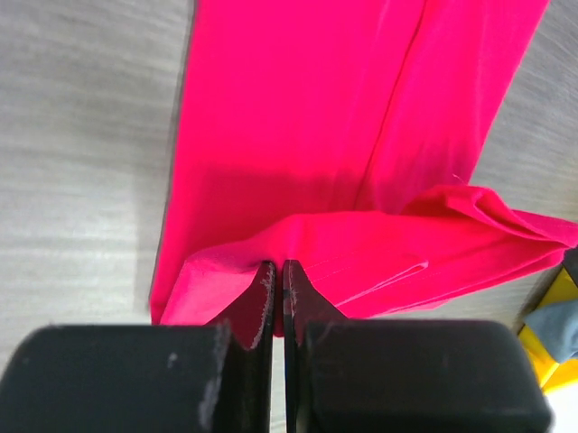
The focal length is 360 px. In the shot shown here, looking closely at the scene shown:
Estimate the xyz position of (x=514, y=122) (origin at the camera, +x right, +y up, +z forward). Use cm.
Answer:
(19.6, 8.4, 30.6)

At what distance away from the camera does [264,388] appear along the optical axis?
56 mm

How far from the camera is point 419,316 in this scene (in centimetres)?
38.3

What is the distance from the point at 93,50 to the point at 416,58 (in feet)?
0.602

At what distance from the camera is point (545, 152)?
1.149 ft

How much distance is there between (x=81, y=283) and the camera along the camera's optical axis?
0.645ft

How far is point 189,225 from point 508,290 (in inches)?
17.10

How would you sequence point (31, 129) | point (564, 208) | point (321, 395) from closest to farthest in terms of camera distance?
point (321, 395), point (31, 129), point (564, 208)

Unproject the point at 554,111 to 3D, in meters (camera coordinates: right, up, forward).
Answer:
(0.247, 0.100, 0.326)

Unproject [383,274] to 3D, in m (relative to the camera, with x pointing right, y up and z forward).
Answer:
(0.050, -0.030, 0.189)

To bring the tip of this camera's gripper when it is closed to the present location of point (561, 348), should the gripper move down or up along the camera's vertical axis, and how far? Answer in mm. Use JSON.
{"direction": "down", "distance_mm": 156}

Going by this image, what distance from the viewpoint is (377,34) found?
0.206 meters

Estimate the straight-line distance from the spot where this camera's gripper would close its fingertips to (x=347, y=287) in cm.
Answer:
5.3

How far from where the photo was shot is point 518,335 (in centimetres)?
53.7

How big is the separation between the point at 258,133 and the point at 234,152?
0.058 ft

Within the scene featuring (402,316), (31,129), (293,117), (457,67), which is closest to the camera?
(31,129)

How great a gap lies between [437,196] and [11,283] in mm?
245

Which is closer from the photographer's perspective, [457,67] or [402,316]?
[457,67]

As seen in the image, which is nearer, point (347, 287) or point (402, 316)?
point (347, 287)

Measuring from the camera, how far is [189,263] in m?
0.192

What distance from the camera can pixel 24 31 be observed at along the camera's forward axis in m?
0.140

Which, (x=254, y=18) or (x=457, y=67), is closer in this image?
(x=254, y=18)

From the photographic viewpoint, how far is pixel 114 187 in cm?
18.1

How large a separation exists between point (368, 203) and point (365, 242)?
60mm

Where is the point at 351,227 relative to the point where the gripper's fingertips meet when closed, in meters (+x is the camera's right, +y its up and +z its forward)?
(0.038, 0.013, 0.051)

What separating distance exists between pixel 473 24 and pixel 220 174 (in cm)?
19.6

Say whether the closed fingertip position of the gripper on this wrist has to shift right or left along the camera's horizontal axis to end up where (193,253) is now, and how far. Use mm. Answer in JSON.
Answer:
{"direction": "left", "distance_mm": 54}
